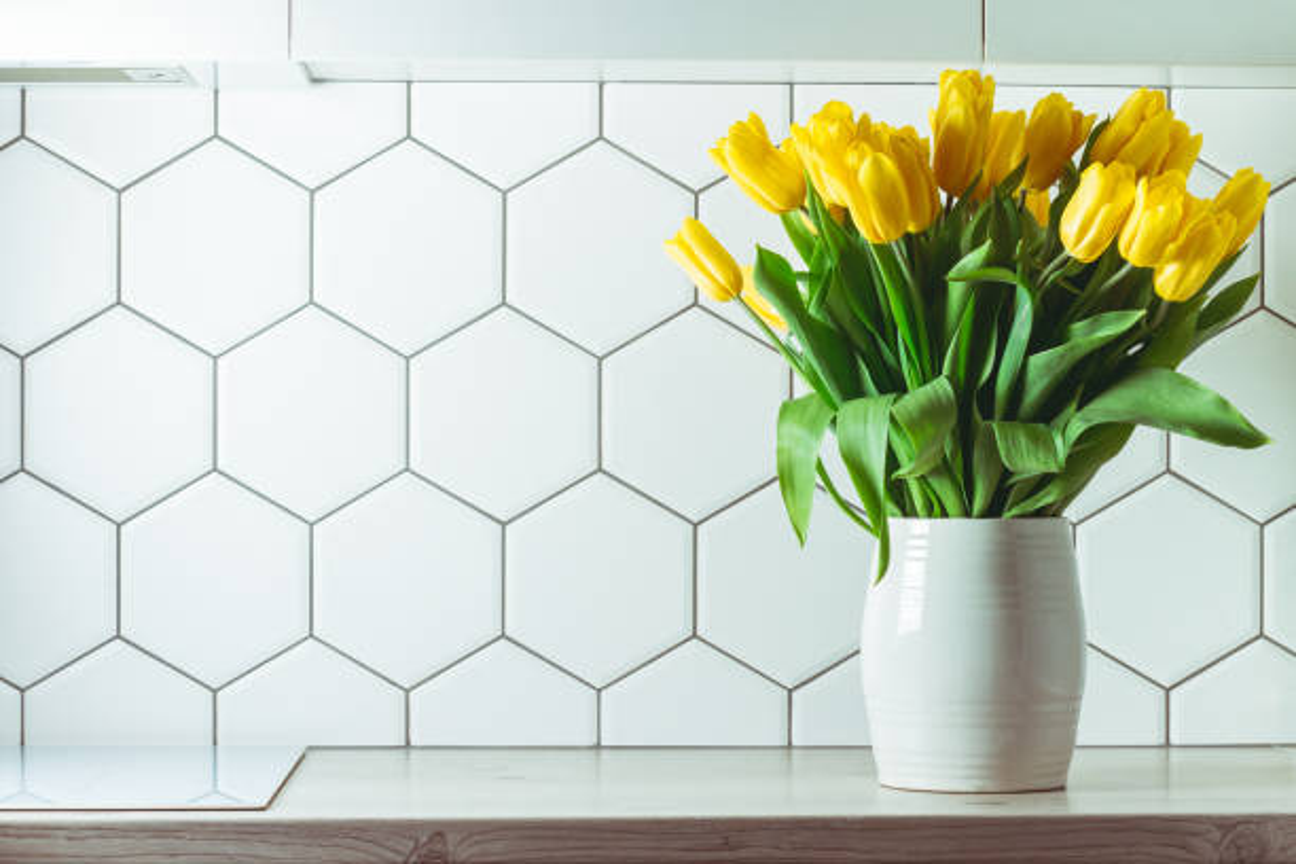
the yellow tulip bouquet at (983,299) width (real): 1.1 ft
width across the yellow tulip at (960,128): 0.1 ft
width across the white ceramic vase at (975,655): 0.5 ft
